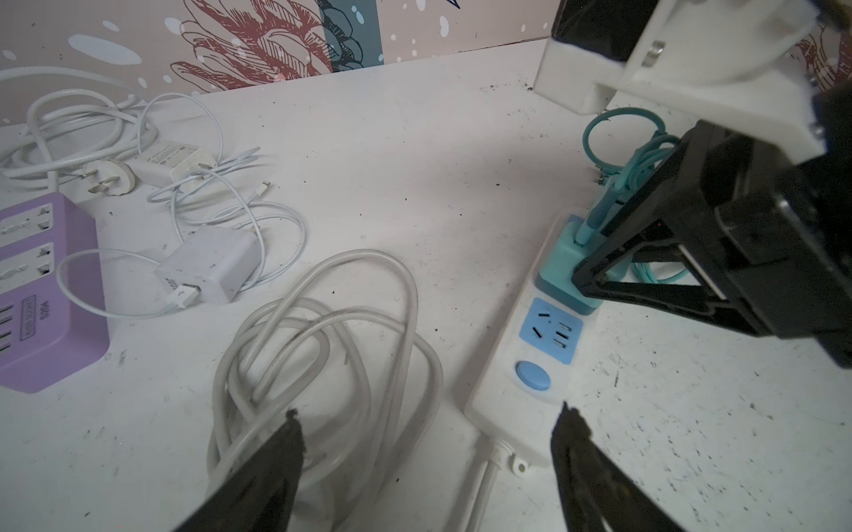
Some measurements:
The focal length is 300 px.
Based on the image, should the gripper go left or right to approach the plug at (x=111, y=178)? left
With respect to the picture, does the plug head down or up to reach the white power strip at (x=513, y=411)? down
Toward the plug: must the white power strip shift left or right in the frame? left
The plug doesn't move, so does the white power strip have to travel farther from the camera or closer to the camera to get to it? farther
